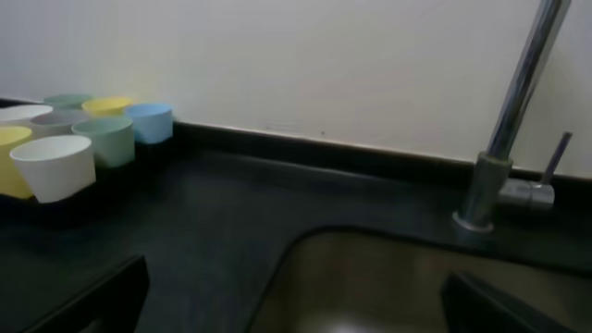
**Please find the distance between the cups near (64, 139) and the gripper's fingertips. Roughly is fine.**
~41 cm

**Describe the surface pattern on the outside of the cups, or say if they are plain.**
plain, solid colours

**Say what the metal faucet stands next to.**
The metal faucet stands next to the sink basin.

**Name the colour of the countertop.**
The countertop is black.

